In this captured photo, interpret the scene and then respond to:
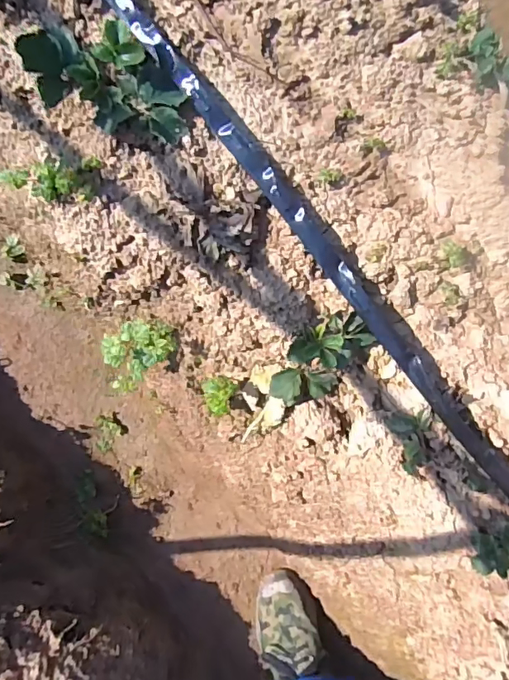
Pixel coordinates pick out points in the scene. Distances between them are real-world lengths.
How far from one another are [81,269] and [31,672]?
506mm

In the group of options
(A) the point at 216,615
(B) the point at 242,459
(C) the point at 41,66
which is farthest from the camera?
(A) the point at 216,615

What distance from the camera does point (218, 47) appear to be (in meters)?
0.62

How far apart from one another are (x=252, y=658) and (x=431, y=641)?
31.4 cm

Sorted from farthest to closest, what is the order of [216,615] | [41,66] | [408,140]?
[216,615] > [408,140] > [41,66]

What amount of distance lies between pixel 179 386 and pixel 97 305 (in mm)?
168

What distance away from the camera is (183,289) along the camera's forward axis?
26.88 inches

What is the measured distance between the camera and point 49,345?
0.88 metres

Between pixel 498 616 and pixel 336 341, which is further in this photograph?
pixel 498 616

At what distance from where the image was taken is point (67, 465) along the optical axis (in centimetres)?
86.2

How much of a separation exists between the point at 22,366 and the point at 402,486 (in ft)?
2.05

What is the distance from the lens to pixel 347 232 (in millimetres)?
647

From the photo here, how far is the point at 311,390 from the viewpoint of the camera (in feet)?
2.16

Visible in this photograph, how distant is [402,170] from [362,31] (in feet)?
0.59

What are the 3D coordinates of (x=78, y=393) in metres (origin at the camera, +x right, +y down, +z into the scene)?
(-0.298, 0.089, 0.892)

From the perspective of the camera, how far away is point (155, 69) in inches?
23.42

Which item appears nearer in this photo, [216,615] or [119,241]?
[119,241]

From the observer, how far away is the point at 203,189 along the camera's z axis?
61.8 cm

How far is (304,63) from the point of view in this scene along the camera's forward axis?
635mm

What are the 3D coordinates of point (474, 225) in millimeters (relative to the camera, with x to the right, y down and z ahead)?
(277, -145, 650)

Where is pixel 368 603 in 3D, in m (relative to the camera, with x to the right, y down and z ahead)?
(0.162, 0.374, 0.776)

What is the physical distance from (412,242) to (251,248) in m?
0.20

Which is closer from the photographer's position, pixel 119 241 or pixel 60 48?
pixel 60 48
